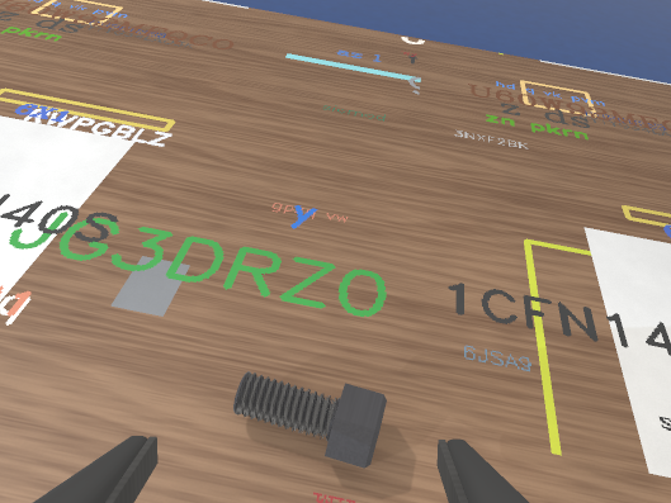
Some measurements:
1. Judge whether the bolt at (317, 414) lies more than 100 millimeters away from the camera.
Yes
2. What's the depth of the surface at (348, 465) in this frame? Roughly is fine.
207 millimeters
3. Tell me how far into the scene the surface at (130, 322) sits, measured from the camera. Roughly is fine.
244 millimeters
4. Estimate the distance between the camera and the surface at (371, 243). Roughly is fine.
300 millimeters
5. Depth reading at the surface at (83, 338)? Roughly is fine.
235 millimeters
